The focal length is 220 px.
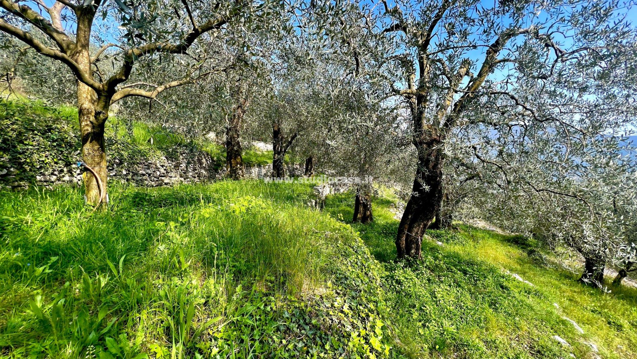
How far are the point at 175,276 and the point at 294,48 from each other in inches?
198

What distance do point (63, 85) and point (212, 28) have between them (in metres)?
7.93

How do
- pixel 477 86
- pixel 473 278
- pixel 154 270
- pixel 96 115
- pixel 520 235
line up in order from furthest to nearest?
pixel 520 235 > pixel 473 278 > pixel 477 86 > pixel 96 115 > pixel 154 270

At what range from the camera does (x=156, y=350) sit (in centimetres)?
183

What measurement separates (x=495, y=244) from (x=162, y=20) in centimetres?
1644

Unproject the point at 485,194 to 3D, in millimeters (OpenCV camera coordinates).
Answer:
(5376, 486, 6941)

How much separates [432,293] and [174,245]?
5.85 metres

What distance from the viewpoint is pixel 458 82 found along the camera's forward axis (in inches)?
162

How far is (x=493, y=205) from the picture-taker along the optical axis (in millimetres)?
7328

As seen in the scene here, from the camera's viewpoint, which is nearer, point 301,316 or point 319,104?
point 301,316

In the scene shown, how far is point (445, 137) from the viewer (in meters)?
4.83

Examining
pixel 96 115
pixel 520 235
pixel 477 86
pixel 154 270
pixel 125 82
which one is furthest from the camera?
pixel 520 235

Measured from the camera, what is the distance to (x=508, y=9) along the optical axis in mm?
3992

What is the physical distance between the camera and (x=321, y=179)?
1250 cm

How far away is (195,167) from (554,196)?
15661 millimetres

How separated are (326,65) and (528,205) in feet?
22.7

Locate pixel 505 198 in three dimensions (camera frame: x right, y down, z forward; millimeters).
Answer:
(5276, 539, 6098)

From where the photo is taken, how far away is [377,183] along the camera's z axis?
1073cm

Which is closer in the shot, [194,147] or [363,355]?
[363,355]

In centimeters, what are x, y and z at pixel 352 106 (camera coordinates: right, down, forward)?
(82, -175, 521)

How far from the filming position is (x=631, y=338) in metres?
5.96

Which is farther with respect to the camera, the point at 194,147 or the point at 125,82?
the point at 125,82

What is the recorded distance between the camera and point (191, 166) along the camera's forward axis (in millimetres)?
13211
